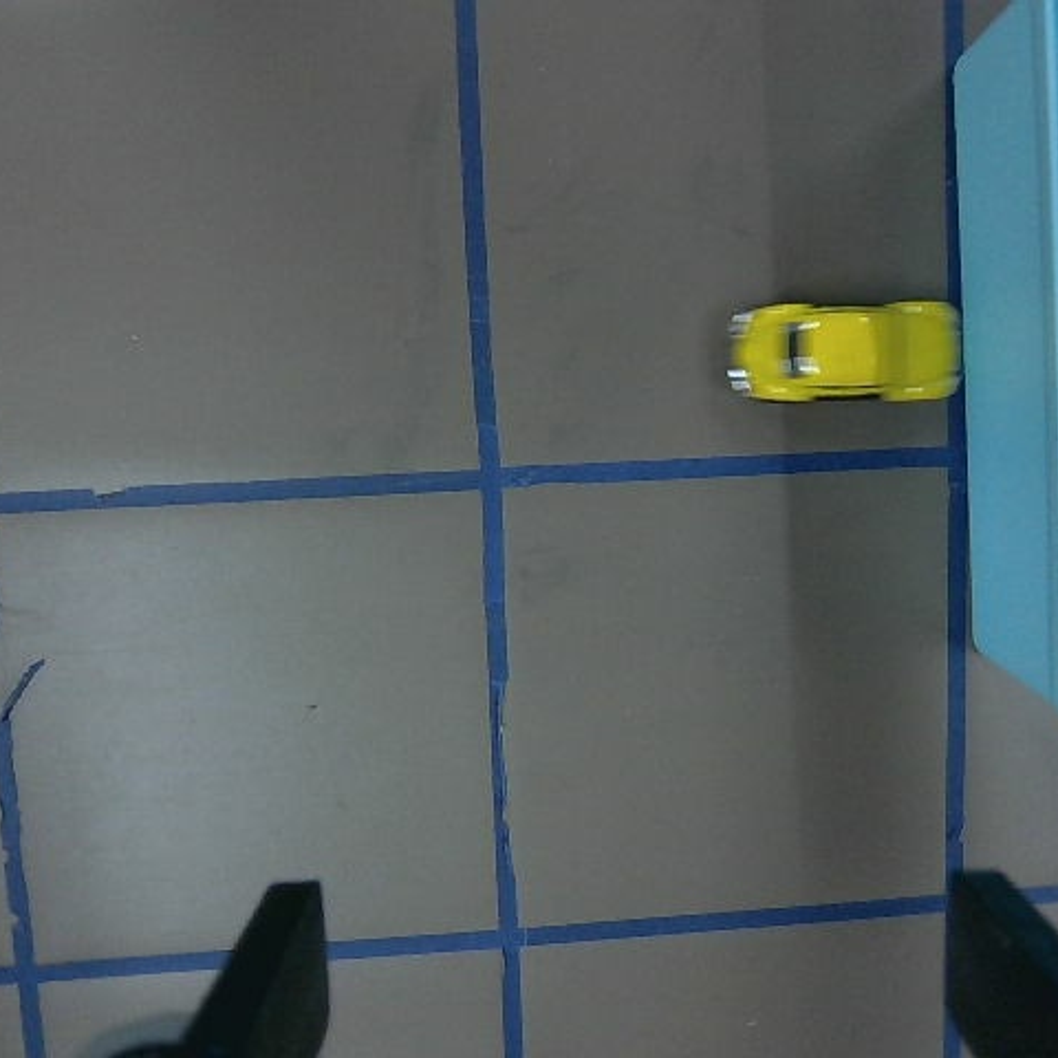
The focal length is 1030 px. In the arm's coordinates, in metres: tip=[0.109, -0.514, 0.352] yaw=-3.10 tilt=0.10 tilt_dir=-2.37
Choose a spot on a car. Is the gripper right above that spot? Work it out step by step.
Car: pixel (893, 351)
Spot straight below the gripper: (529, 611)
Error right in the picture ≈ 0.176 m
Error up in the picture ≈ 0.125 m
Picture right, in the arm's axes = (cos(yaw), sin(yaw)) = (cos(-3.10), sin(-3.10)) = (-0.999, -0.042)
Picture up, in the arm's axes = (-sin(yaw), cos(yaw)) = (0.042, -0.999)
Move = error right * picture right + error up * picture up = 0.176 * (-0.999, -0.042) + 0.125 * (0.042, -0.999) = (-0.171, -0.132) m
Target = tip + move = (0.109, -0.514) + (-0.171, -0.132) = (-0.062, -0.646) m
Distance to move = sqrt((-0.171)^2 + (-0.132)^2) = 0.216 m
Lined up (within 0.02 m)? 0.216 >= 0.02, so no
